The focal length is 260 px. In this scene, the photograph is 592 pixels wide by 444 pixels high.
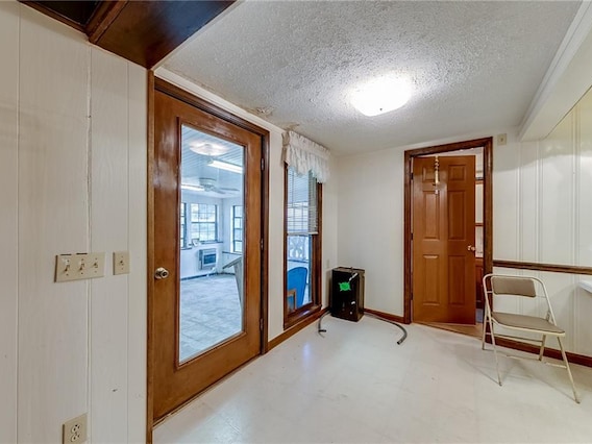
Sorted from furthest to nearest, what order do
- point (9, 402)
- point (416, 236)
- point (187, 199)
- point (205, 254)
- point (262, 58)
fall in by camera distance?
point (416, 236), point (205, 254), point (187, 199), point (262, 58), point (9, 402)

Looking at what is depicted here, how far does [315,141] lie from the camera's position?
10.2ft

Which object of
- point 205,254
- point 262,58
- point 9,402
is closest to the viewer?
point 9,402

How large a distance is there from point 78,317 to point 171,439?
91 centimetres

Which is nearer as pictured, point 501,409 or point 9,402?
point 9,402

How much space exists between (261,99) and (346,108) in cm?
71

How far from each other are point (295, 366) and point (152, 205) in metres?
1.73

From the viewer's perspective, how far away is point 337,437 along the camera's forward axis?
1510mm

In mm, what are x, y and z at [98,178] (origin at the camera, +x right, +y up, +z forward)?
(-934, 205, 1289)

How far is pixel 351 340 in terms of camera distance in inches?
108

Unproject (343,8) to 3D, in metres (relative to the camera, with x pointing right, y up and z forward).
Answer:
(0.22, 0.97, 1.19)

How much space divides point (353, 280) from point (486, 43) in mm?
2599

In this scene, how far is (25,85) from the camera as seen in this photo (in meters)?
1.10

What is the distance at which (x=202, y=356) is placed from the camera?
1.97 meters

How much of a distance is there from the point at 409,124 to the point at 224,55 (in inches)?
70.8

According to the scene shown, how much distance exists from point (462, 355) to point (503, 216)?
1.44 meters

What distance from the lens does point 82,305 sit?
1.25 meters

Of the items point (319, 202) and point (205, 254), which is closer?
point (205, 254)

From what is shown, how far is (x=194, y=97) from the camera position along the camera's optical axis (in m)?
1.89

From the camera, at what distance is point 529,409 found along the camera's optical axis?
168 cm

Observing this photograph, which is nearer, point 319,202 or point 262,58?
point 262,58

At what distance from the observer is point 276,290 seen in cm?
267

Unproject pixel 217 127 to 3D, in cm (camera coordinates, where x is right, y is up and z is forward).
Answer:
(-61, 74, 209)
